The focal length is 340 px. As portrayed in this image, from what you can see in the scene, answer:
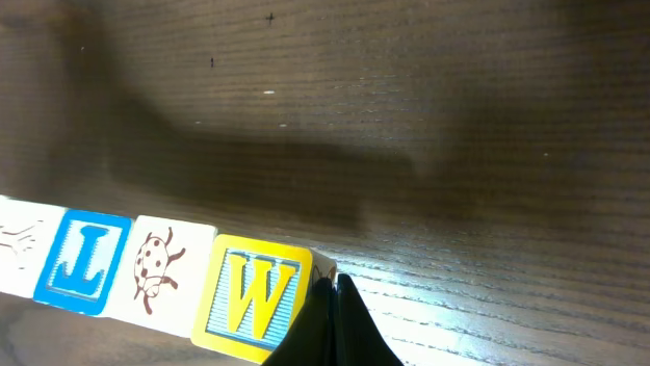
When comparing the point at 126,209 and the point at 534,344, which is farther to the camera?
the point at 126,209

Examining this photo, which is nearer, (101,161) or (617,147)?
(617,147)

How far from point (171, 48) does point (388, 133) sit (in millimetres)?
128

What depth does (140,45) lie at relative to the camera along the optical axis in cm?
18.9

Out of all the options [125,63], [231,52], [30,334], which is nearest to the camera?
[231,52]

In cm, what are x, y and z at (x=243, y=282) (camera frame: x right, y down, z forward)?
(-2.2, 2.7, 9.2)

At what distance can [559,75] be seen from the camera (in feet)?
0.388

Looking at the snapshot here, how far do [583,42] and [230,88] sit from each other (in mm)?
146

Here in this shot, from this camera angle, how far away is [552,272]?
0.393 feet

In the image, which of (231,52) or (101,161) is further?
(101,161)

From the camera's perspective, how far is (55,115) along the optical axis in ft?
0.711

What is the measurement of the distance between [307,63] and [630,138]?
0.405ft

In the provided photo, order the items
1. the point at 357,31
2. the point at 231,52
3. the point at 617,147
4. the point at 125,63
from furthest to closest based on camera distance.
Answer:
the point at 125,63 → the point at 231,52 → the point at 357,31 → the point at 617,147

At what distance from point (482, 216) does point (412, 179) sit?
29 mm

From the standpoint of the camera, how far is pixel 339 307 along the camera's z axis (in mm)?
76

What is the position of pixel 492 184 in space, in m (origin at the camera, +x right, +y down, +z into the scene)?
(0.063, 0.001, 0.126)

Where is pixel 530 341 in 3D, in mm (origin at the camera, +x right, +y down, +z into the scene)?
(75, 58, 123)

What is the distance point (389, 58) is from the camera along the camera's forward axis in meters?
0.139

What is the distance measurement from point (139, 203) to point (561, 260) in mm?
203

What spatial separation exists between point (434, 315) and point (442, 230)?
0.034m

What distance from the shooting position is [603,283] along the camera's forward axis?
4.51 inches

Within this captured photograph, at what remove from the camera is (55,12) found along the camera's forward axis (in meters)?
0.215

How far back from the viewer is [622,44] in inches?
4.40
